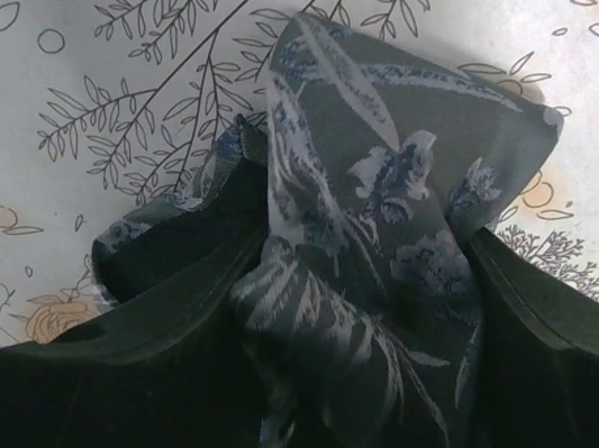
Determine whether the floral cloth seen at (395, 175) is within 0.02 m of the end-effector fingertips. no
